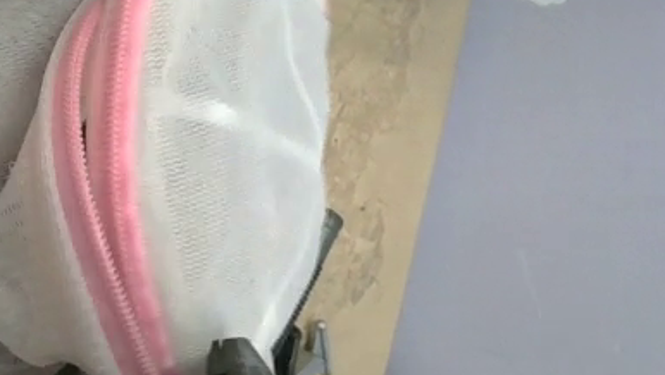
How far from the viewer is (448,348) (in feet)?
2.233

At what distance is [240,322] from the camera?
0.143 m

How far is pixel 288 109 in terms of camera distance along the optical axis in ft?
0.539

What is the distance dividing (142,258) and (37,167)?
0.073 feet

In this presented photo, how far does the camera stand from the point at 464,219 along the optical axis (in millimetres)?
681

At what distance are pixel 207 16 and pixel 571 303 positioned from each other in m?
0.563

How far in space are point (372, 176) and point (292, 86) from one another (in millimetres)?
385

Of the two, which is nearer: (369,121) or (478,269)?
(369,121)

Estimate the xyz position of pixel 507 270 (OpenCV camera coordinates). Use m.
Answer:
(0.146, 0.073, 0.665)

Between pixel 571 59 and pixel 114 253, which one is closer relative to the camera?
pixel 114 253

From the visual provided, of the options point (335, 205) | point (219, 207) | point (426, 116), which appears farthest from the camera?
point (426, 116)

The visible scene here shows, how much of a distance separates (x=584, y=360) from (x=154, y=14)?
586 mm

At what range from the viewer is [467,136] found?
0.683 meters

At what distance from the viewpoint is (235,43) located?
14.8 centimetres

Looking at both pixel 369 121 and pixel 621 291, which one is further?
pixel 621 291

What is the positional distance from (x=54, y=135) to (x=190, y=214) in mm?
30

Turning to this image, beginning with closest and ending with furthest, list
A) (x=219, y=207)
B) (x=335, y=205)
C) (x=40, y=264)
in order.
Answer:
1. (x=40, y=264)
2. (x=219, y=207)
3. (x=335, y=205)

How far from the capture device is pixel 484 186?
67.5cm

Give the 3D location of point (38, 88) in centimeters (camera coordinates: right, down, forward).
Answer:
(-5.1, -1.7, 12.3)

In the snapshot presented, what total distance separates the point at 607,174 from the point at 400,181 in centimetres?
16.9

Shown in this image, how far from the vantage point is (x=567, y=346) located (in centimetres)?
64.2

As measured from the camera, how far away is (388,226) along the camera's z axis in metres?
0.599

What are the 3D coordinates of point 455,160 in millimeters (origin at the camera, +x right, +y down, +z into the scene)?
(105, -23, 686)
